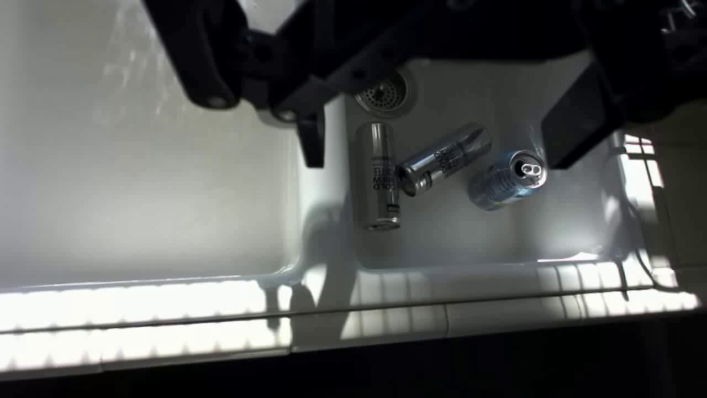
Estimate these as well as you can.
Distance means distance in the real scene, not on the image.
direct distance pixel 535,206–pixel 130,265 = 31.4 centimeters
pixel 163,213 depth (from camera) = 27.7 centimeters
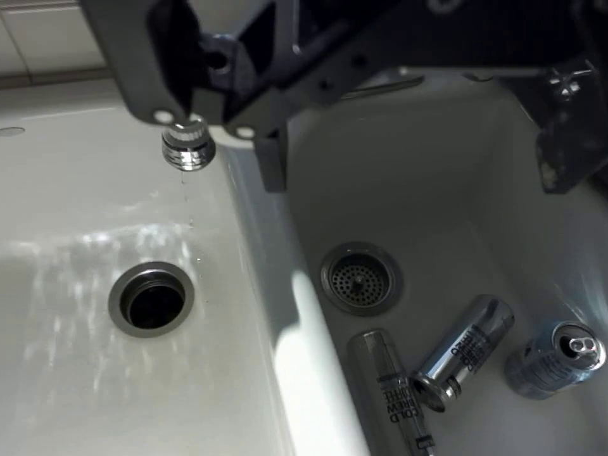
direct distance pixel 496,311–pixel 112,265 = 35.9 centimeters
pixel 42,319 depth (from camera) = 40.8 centimeters
